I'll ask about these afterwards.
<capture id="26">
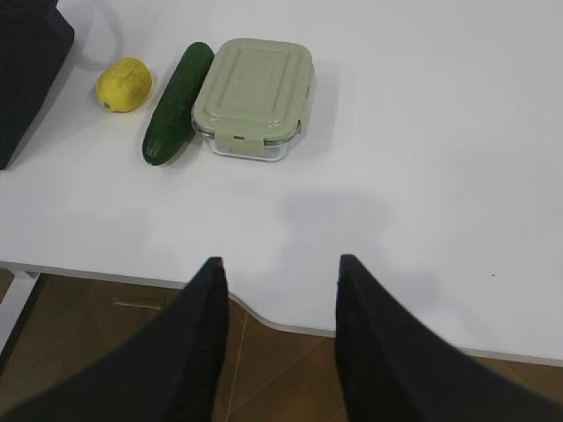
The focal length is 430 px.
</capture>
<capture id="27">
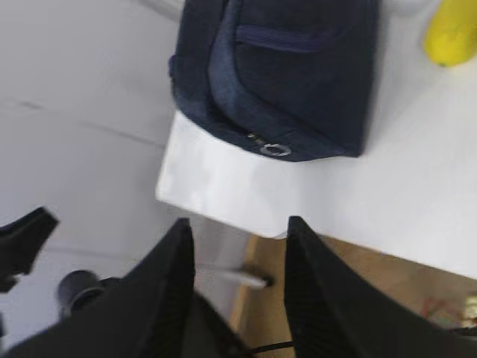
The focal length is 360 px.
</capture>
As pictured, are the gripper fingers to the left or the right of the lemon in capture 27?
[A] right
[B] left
B
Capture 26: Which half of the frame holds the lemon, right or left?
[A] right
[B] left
B
